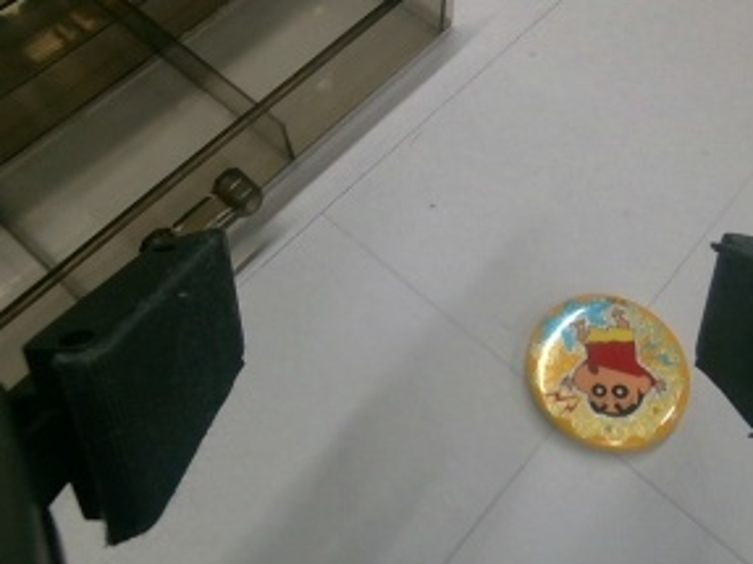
[INFO] the round badge width estimate: 0.044 m
